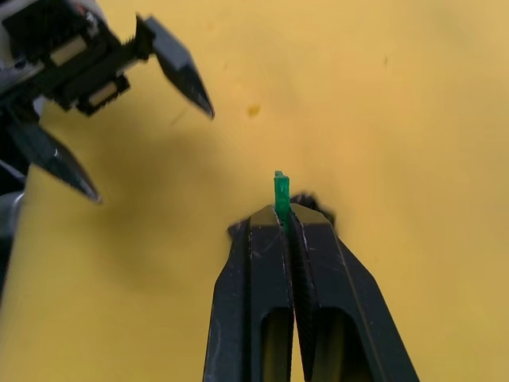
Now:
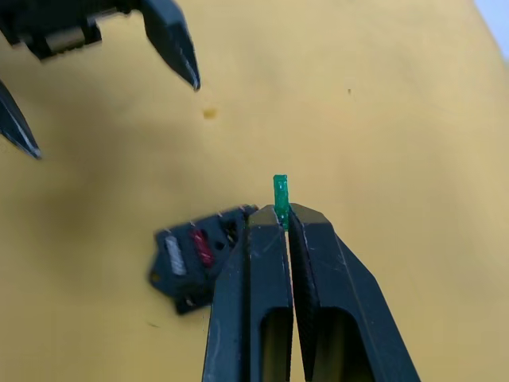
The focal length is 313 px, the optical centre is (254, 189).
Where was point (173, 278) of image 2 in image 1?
hidden
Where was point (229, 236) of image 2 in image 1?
hidden
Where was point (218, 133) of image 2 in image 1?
[264, 128]
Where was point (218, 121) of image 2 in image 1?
[262, 117]
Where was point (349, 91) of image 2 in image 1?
[385, 61]
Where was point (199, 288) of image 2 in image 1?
hidden
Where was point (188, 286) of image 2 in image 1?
hidden
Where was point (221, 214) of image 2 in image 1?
hidden
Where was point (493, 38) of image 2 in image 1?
out of view
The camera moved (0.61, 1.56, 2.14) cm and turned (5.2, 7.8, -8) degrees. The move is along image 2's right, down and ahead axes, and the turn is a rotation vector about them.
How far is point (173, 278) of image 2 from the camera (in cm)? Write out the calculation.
Match in image 1: hidden, so can't triangulate
Depth by eye: about 17.8 cm
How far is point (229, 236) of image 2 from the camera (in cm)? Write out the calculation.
Match in image 1: hidden, so can't triangulate
Depth by eye: about 19.5 cm
